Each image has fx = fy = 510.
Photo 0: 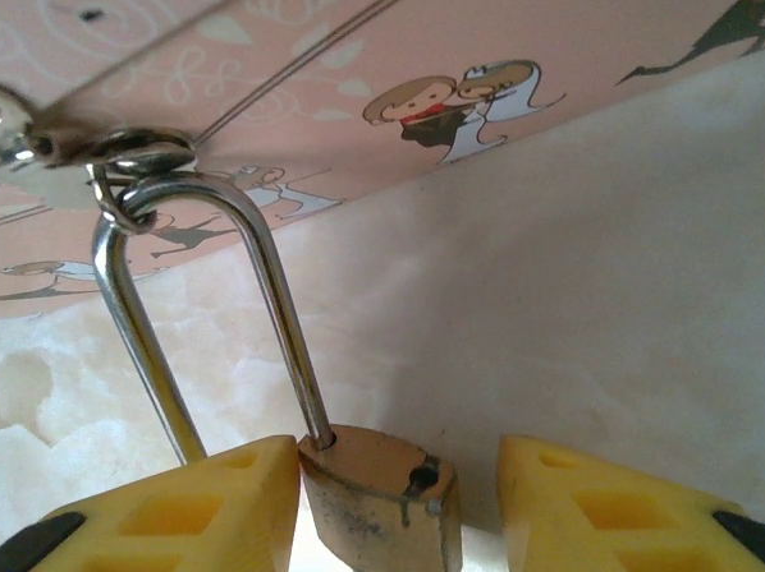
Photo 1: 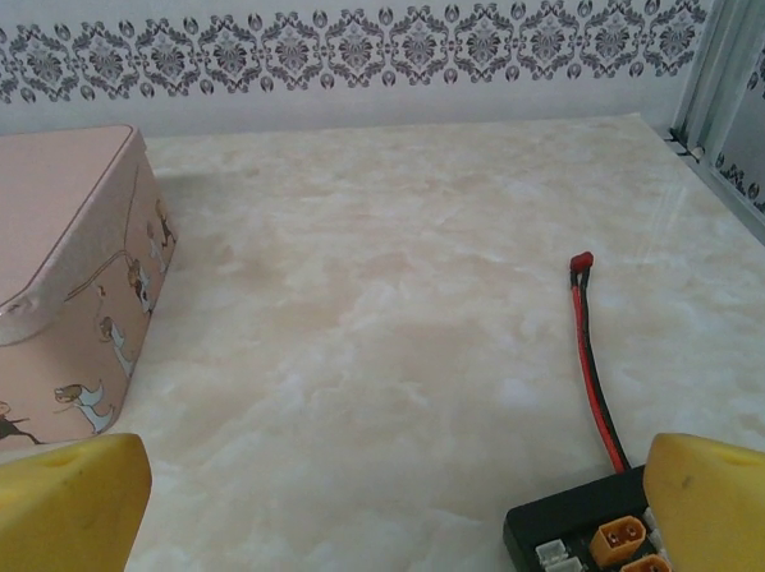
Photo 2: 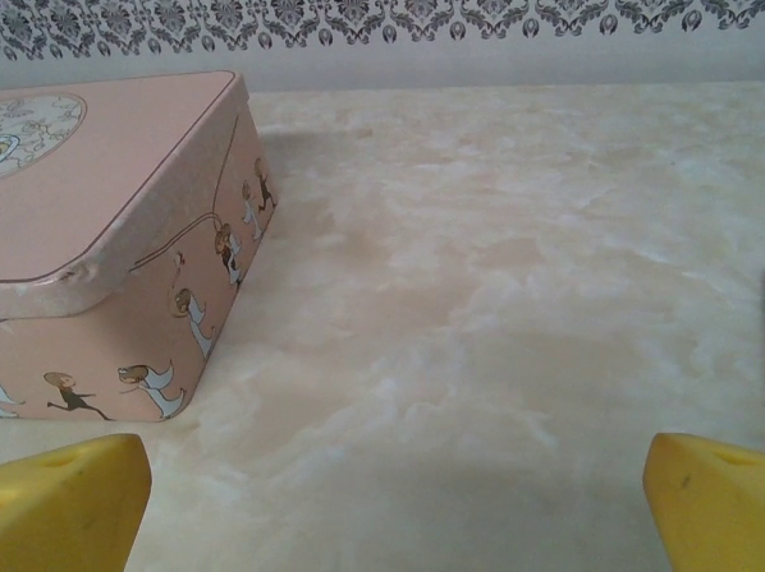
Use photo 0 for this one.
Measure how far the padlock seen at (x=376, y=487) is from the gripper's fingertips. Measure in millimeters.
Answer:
About 7 millimeters straight-line.
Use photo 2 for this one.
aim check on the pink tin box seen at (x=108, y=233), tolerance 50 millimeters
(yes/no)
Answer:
No
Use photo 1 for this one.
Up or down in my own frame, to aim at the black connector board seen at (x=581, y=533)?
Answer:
It's down.
